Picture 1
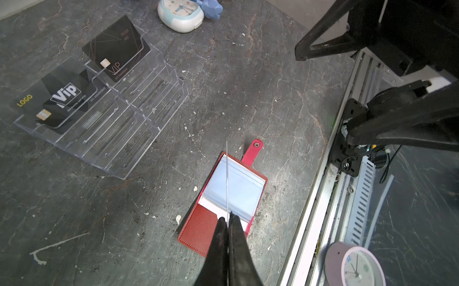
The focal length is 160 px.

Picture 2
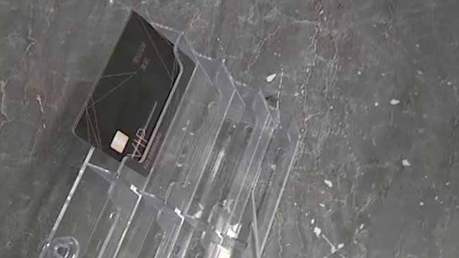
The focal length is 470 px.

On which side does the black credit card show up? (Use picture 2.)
Left.
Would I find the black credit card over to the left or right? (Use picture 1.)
Left.
